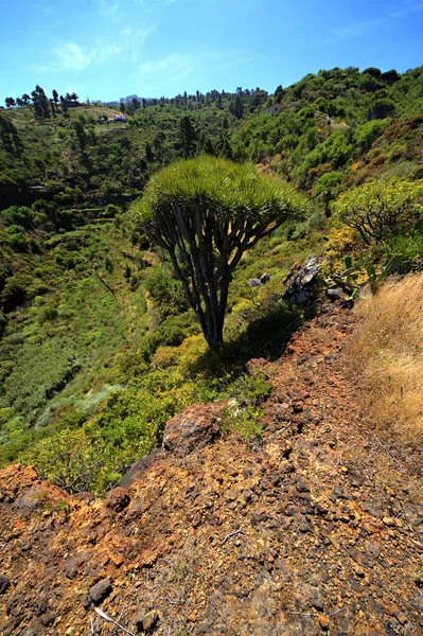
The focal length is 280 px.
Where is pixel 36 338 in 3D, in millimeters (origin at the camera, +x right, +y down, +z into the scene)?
(-13732, 1623, 21656)

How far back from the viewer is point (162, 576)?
7.92ft

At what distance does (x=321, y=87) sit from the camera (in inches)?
2689

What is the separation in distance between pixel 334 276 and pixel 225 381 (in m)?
3.24

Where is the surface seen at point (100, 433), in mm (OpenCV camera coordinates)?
(-2645, 2733, 6555)

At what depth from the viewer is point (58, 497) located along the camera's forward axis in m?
3.37

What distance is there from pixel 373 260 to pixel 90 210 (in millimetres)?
51877

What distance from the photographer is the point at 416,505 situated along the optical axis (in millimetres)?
2436

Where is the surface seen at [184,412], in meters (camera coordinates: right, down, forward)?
(-0.43, 1.53, 4.46)

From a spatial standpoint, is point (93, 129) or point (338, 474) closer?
point (338, 474)

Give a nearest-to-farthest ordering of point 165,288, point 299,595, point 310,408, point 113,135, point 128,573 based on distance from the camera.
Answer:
point 299,595, point 128,573, point 310,408, point 165,288, point 113,135

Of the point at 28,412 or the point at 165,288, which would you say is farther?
the point at 165,288

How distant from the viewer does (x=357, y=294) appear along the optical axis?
5430 mm

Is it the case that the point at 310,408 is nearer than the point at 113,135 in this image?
Yes

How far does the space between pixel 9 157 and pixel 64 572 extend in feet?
212

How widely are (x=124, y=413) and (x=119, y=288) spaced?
17.4 m

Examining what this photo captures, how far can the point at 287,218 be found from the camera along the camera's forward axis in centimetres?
684

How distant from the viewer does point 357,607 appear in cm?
194

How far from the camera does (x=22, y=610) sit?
235cm

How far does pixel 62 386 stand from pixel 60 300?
611 inches

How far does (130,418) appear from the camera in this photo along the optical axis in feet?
21.1

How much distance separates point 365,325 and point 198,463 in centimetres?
330

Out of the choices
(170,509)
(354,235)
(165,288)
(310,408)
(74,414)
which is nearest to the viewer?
(170,509)
